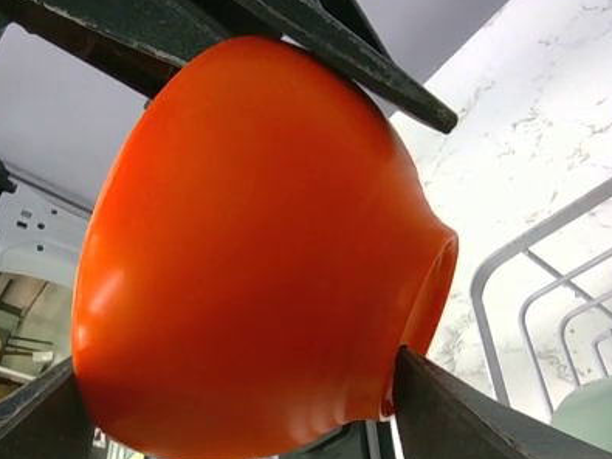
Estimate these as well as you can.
* **the spot at (462, 281) depth estimate:** 51.6 centimetres
* **camera depth of the spot at (203, 13):** 14.7 centimetres
* **lens-to-spot at (143, 358) distance:** 11.3 centimetres
* **the spot at (306, 211) or the spot at (22, 61) farther away:** The spot at (22, 61)
